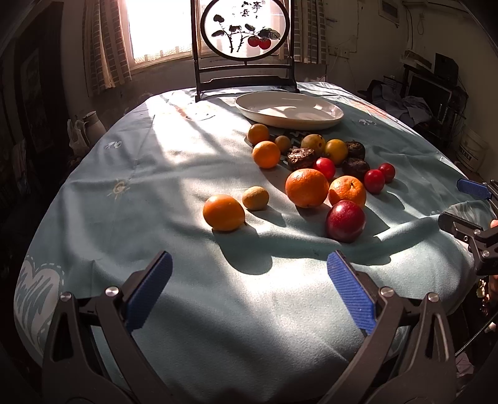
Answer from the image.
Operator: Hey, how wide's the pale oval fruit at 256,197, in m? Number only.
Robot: 0.028
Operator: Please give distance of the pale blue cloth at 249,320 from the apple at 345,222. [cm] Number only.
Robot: 11.3
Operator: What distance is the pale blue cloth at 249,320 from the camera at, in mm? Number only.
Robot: 108
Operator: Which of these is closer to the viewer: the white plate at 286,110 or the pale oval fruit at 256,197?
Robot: pale oval fruit
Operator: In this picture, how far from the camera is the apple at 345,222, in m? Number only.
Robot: 0.154
